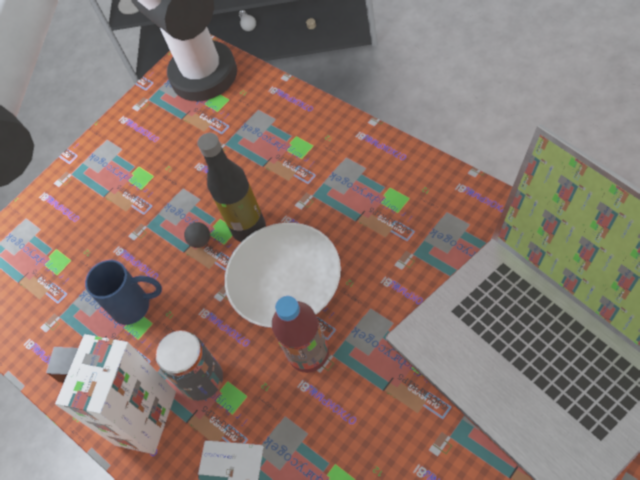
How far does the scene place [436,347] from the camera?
3.508ft

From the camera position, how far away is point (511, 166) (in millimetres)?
2149

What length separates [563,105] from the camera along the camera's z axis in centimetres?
222.7

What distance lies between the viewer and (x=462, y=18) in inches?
97.27

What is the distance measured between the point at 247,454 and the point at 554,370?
43.8cm

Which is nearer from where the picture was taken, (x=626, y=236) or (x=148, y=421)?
(x=626, y=236)

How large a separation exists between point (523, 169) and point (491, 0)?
1.631 metres

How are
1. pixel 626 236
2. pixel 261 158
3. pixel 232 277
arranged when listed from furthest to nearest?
pixel 261 158 > pixel 232 277 > pixel 626 236

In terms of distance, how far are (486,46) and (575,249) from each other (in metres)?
1.511

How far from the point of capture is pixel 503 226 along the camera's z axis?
3.656ft

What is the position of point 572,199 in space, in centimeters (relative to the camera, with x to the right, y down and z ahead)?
(33.6, -5.4, 100.0)

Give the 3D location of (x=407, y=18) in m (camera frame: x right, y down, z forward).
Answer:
(0.292, -0.739, 2.512)

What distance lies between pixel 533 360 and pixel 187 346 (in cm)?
47.4

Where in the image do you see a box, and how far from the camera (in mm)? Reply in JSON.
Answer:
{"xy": [117, 394], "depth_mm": 945}

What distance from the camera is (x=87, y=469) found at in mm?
1899

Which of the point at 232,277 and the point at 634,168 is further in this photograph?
the point at 634,168

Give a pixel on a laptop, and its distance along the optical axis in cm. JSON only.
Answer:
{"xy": [545, 321], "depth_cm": 106.1}

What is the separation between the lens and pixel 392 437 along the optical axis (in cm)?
102.7

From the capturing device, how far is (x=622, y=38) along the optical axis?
2.318 meters
